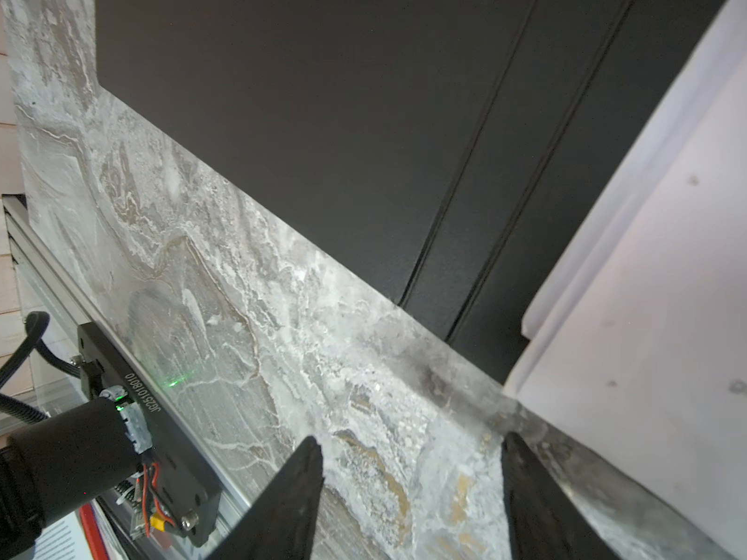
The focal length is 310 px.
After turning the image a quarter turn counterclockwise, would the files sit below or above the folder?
above
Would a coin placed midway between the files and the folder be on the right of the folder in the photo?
yes
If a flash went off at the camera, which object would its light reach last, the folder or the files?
the folder
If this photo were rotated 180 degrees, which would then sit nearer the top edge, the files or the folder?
the files
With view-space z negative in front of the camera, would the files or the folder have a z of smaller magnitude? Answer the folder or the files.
the files
